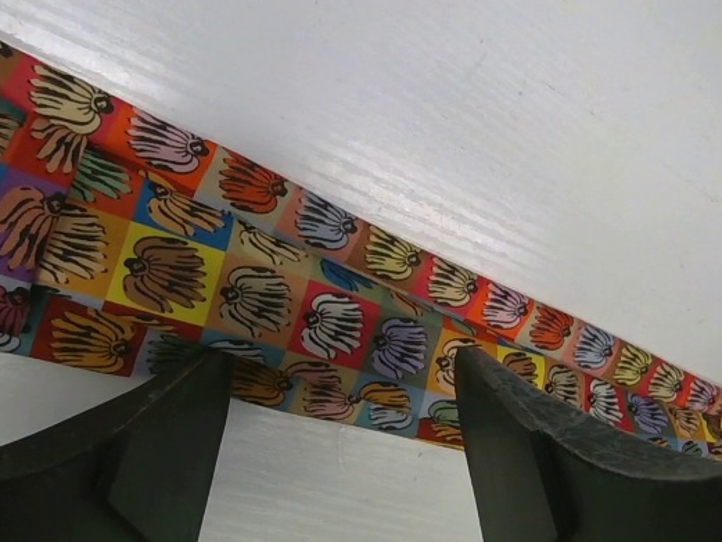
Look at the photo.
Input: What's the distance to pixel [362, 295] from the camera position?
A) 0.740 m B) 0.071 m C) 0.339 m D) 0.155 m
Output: D) 0.155 m
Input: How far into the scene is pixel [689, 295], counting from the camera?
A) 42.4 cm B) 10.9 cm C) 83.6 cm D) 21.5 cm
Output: D) 21.5 cm
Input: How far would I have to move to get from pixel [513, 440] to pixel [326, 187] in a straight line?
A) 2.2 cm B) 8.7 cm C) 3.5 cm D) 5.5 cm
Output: B) 8.7 cm
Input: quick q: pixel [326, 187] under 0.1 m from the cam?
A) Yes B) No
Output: B) No
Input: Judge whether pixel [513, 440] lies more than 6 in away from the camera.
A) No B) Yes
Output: A) No
